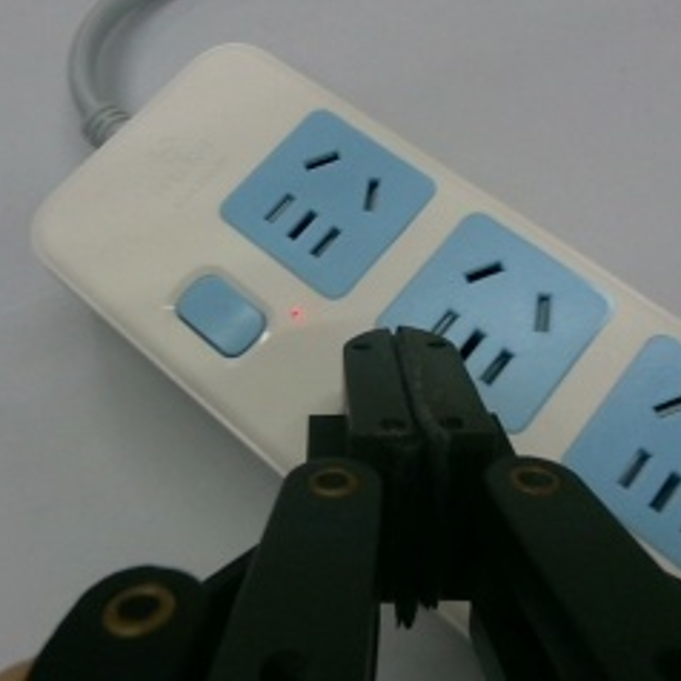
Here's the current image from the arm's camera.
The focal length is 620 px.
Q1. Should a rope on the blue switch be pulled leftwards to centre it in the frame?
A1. no

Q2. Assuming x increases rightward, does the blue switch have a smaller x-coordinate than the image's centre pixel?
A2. yes

